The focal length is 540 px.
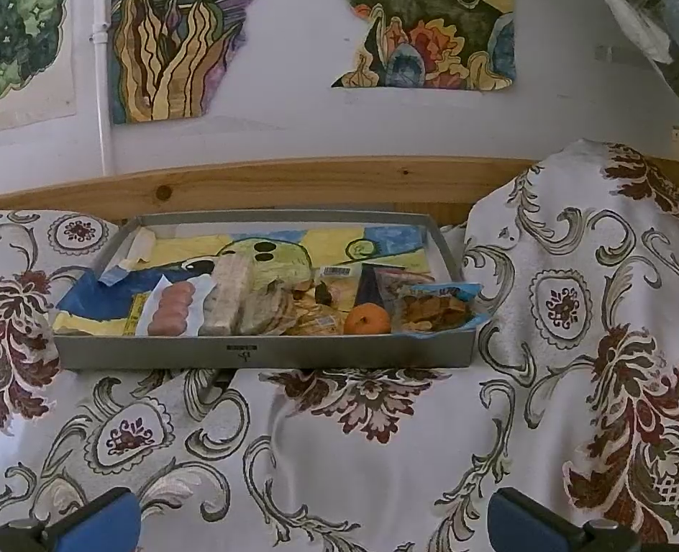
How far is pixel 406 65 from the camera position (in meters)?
0.655

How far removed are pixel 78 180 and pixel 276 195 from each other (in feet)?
0.941

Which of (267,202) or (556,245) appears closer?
(556,245)

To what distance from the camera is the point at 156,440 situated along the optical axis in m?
0.370

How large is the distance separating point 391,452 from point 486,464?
7.0cm

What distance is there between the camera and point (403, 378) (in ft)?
1.306

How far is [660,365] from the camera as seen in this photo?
30.8 cm

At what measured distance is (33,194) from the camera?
60.4 centimetres

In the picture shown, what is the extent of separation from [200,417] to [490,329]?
244 millimetres

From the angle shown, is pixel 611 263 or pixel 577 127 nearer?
pixel 611 263

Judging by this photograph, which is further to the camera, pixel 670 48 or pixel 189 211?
pixel 189 211

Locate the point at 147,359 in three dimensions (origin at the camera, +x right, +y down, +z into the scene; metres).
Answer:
(-0.158, 0.066, 0.420)

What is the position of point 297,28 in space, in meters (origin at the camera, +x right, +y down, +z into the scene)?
(-0.049, -0.319, 0.637)

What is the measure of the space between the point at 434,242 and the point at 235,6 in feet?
1.280

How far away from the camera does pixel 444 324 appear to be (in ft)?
1.375

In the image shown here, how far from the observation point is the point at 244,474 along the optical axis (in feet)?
1.106

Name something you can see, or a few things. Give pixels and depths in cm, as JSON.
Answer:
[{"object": "grey tray", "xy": [262, 355], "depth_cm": 41.3}, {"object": "wooden rail", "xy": [237, 184], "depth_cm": 62.2}, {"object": "floral cloth", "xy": [359, 443], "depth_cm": 35.6}, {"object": "white wall", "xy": [287, 105], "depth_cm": 66.4}, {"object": "blue-edged snack packet", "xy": [434, 310], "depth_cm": 42.3}]

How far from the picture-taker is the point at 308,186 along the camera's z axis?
626 millimetres
